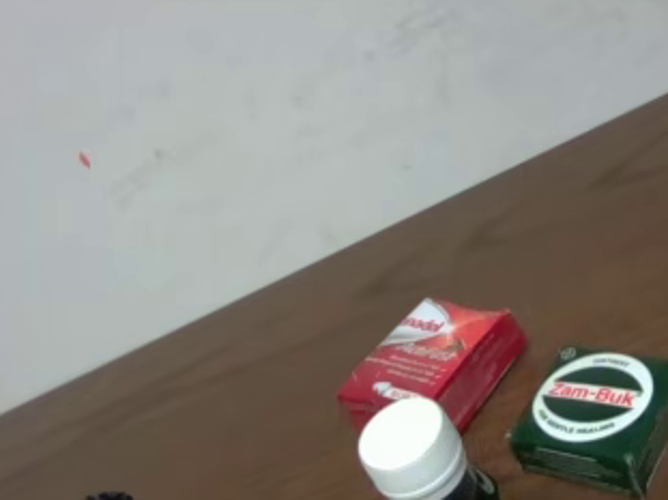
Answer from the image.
Question: I want to know how far the surface at (501, 97) is from the camera. In inches, please.
Answer: 23.7 inches, roughly.

Question: Now find how far the surface at (16, 142) is from the surface at (80, 159). In inches, please.
Answer: My estimate is 2.0 inches.

Question: Tell me which of the surface at (16, 142) and the surface at (254, 376) is more distant from the lens.
Answer: The surface at (16, 142) is deeper.

Question: What's the distance to the surface at (31, 69) from the camera position, in inches?
Answer: Roughly 23.8 inches.

Question: Need depth of the surface at (80, 159) from the camera. In inches, please.
Answer: Depth: 24.9 inches.

